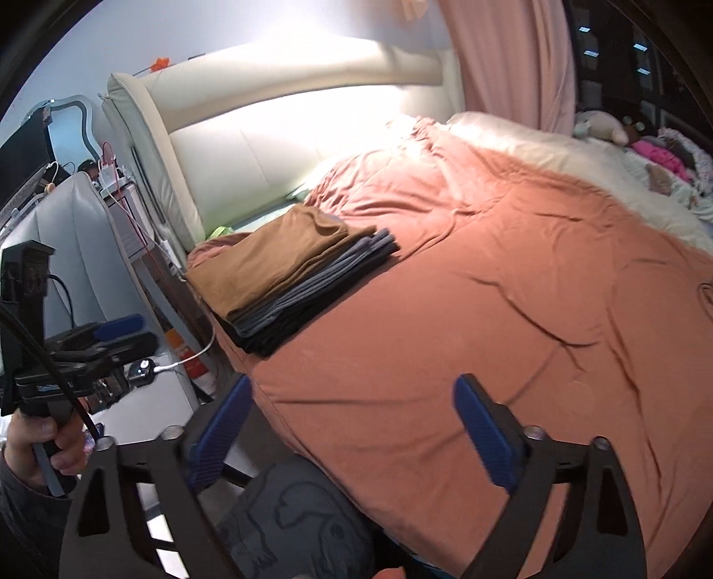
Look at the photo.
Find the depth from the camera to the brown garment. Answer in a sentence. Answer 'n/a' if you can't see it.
From the viewpoint of this photo, the brown garment is 20.8 inches away.

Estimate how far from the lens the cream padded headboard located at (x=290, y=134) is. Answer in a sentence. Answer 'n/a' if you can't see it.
From where the picture was taken, the cream padded headboard located at (x=290, y=134) is about 40.0 inches away.

